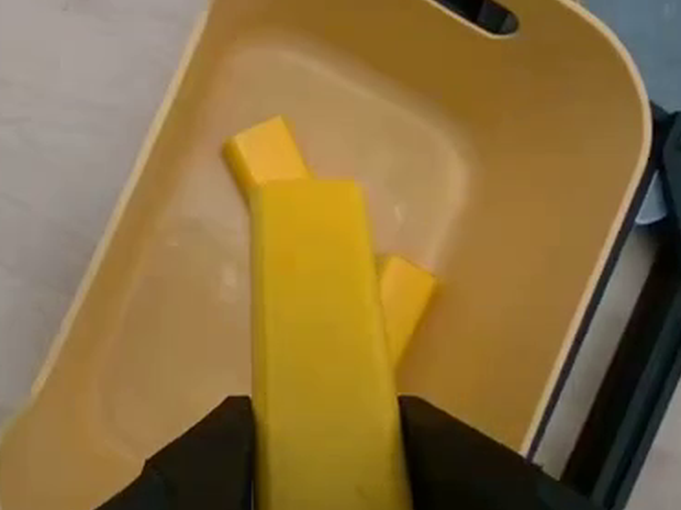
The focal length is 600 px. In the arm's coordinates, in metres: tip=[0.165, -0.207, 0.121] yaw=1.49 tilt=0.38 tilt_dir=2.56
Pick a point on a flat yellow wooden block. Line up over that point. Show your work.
Flat yellow wooden block: at (316, 356)
Where the gripper would land: (327, 416)
Error right in the picture ≈ -0.005 m
Error up in the picture ≈ 0.013 m
Picture right, in the arm's axes = (cos(yaw), sin(yaw)) = (cos(1.49), sin(1.49)) = (0.081, 0.997)
Picture up, in the arm's axes = (-sin(yaw), cos(yaw)) = (-0.997, 0.081)
Move = error right × picture right + error up × picture up = -0.005 × (0.081, 0.997) + 0.013 × (-0.997, 0.081) = (-0.013, -0.004) m
Goal = tip + move = (0.165, -0.207) + (-0.013, -0.004) = (0.152, -0.211) m
Distance to move = √((-0.013)² + (-0.004)²) = 0.014 m
Lined up already (within 0.02 m)? 0.014 < 0.02, so yes
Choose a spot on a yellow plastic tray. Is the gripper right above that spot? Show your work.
Yellow plastic tray: at (560, 186)
Where the gripper would land: (327, 416)
Error right in the picture ≈ 0.103 m
Error up in the picture ≈ 0.061 m
Picture right, in the arm's axes = (cos(yaw), sin(yaw)) = (cos(1.49), sin(1.49)) = (0.081, 0.997)
Picture up, in the arm's axes = (-sin(yaw), cos(yaw)) = (-0.997, 0.081)
Move = error right × picture right + error up × picture up = 0.103 × (0.081, 0.997) + 0.061 × (-0.997, 0.081) = (-0.052, 0.108) m
Goal = tip + move = (0.165, -0.207) + (-0.052, 0.108) = (0.113, -0.099) m
Distance to move = √((-0.052)² + 0.108²) = 0.120 m
Lined up (within 0.02 m)? 0.120 ≥ 0.02, so no
